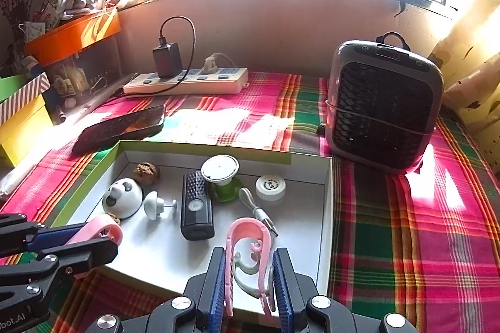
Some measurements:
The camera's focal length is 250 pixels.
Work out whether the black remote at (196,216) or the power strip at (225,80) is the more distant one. power strip
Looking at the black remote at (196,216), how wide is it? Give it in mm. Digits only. 26
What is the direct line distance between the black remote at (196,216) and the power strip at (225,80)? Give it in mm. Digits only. 285
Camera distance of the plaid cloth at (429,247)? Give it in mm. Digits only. 180
